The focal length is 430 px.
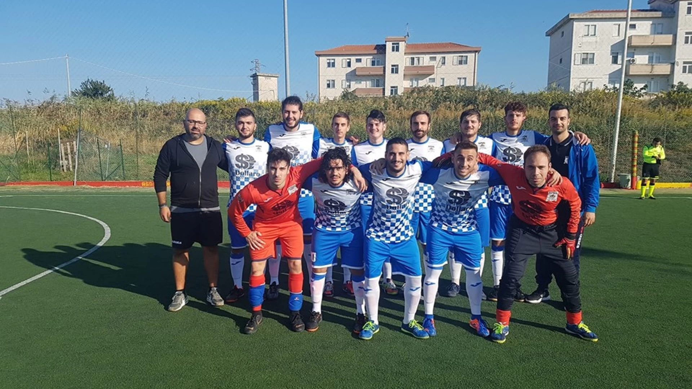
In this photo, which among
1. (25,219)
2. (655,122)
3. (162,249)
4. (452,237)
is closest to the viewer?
(452,237)

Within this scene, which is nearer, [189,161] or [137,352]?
[137,352]

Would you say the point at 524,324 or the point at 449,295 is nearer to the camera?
the point at 524,324

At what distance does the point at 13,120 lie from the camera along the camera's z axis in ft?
67.1

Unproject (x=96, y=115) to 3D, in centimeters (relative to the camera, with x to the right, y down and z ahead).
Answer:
(-1448, -456, 2502)

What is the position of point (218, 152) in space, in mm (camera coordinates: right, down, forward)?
(-1433, -472, 4855)

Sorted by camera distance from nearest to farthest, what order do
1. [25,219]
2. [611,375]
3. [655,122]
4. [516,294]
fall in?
[611,375] < [516,294] < [25,219] < [655,122]

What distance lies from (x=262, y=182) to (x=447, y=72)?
5202 centimetres

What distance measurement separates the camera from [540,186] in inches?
147

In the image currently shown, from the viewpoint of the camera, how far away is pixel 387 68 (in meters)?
51.2

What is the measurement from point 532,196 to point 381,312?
1921mm

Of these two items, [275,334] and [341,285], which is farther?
[341,285]

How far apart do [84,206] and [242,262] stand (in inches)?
360

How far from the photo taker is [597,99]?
878 inches

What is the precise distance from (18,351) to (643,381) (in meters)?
5.02

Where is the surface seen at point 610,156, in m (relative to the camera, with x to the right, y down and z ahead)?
(10.80, -1.57, 17.66)

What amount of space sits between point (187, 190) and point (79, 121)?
2045 cm

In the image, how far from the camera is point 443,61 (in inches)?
2045

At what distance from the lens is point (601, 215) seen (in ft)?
32.0

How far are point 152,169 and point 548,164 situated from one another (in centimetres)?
1823

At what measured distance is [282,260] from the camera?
22.1ft

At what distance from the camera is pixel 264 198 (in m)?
4.05

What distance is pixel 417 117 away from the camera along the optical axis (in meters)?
4.78
